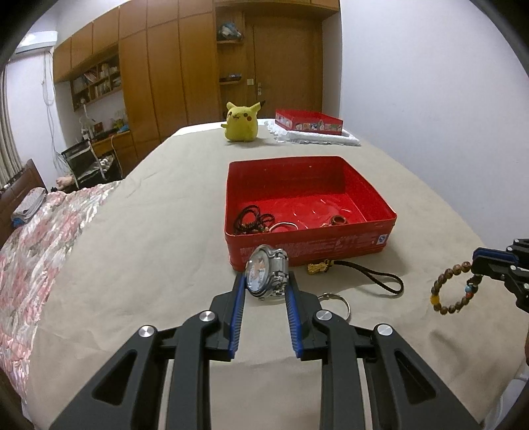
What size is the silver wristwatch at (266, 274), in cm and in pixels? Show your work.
Physical size: about 3.0 cm
Endpoints: (266, 244), (266, 296)
Size in pixels = 296 - 244 = 52 px
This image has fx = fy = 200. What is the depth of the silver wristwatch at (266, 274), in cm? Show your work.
Depth = focal length * physical size / size in pixels = 200 * 3.0 / 52 = 11.5 cm
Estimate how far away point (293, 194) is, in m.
0.42
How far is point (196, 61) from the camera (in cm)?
145.2
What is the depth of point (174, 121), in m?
1.85
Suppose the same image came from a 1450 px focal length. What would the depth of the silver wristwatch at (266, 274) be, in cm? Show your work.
Depth = focal length * physical size / size in pixels = 1450 * 3.0 / 52 = 83.7 cm
